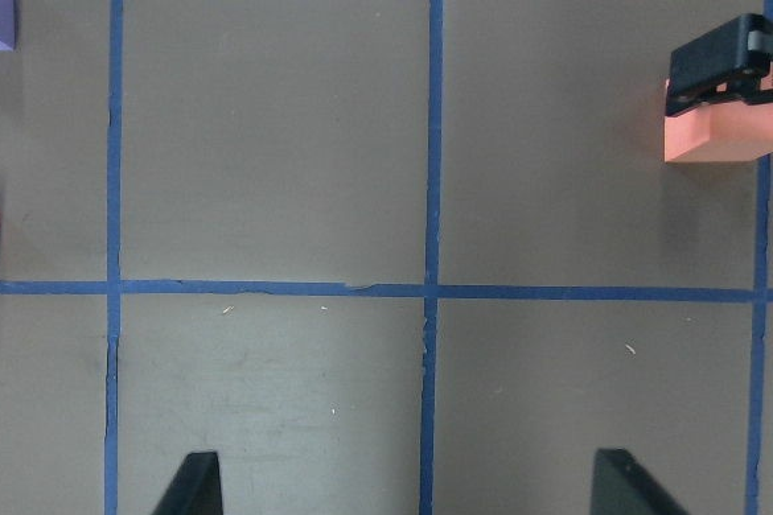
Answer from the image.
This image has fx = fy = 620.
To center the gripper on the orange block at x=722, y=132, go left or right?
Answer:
Confirmed: right.
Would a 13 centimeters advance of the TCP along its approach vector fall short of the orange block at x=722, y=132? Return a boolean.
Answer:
True
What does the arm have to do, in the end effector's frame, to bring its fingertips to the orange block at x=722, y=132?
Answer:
Move the gripper 21.0 centimeters to the right, 10.4 centimeters up and 26.0 centimeters forward.
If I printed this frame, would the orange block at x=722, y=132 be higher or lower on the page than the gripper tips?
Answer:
In the frame, the orange block at x=722, y=132 appears higher than the gripper tips.
